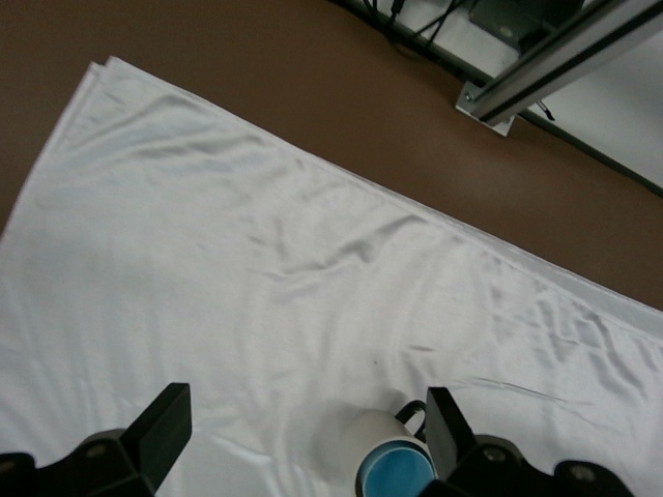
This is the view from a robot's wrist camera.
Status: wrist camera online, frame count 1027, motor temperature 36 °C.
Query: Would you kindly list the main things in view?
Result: Mug, white cloth, brown table, metal rail, black cables, gripper fingers
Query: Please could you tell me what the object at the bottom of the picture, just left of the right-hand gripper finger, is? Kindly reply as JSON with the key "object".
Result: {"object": "mug"}
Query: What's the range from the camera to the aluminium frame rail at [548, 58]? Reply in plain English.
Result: From the look of it, the aluminium frame rail at [548, 58] is 36.6 cm from the camera.
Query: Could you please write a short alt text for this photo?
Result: A robot gripper's view of a tabletop partly covered by a shiny, pale fabric, with a drinking vessel near the gripper.
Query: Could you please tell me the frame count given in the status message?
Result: 1027 frames
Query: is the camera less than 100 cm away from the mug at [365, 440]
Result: Yes
